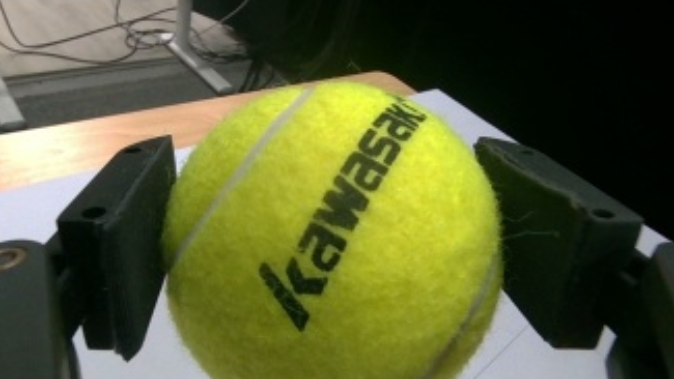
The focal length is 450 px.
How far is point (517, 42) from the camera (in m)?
1.151
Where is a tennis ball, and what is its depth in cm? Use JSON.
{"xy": [332, 226], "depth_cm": 7.5}
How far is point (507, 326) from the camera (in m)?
0.351
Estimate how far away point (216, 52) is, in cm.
217.9
